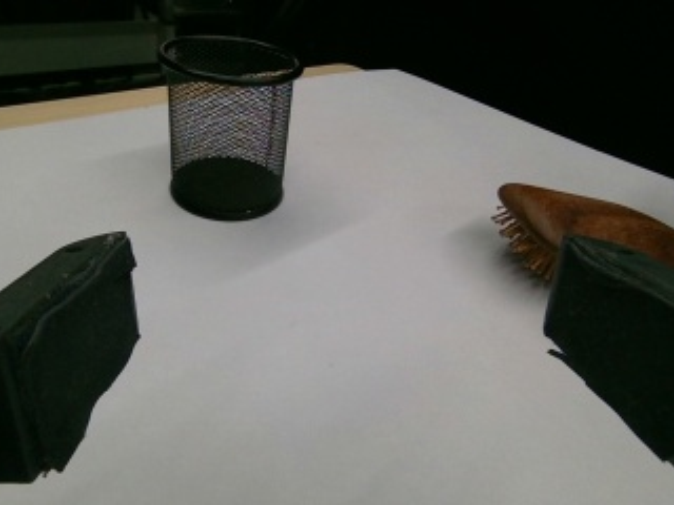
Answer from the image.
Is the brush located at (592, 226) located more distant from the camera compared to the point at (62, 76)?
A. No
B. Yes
A
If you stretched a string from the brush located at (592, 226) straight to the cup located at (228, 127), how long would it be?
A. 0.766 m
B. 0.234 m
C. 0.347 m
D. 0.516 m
B
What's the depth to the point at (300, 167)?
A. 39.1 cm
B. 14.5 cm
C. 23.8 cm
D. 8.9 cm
A
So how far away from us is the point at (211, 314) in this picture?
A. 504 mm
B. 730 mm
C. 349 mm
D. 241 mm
D
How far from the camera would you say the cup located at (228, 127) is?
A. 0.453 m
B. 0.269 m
B
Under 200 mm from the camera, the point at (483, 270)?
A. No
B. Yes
A
